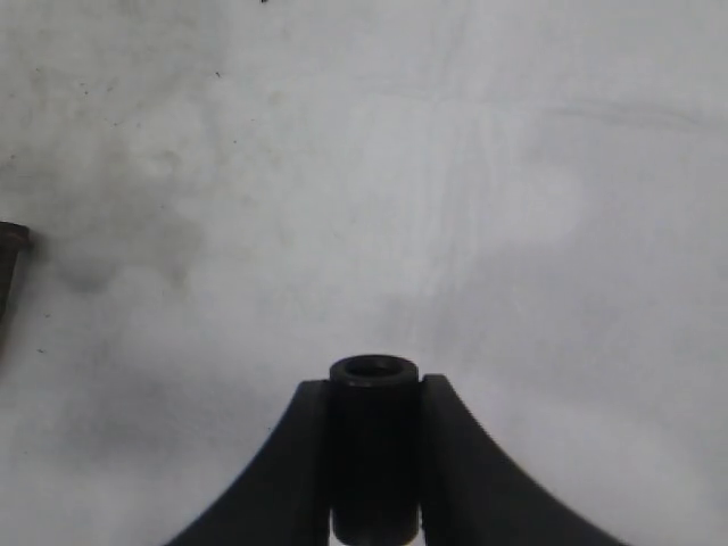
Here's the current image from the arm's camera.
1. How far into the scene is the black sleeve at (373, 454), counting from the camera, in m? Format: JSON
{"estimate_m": 0.101}
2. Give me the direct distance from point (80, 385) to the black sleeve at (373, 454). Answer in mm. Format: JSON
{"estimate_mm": 208}
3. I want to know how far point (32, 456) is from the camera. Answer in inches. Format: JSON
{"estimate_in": 10.0}
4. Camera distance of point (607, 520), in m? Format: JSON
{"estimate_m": 0.234}
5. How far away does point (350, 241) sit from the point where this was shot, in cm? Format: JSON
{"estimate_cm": 26.3}
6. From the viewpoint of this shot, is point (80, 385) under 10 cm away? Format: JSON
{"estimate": false}
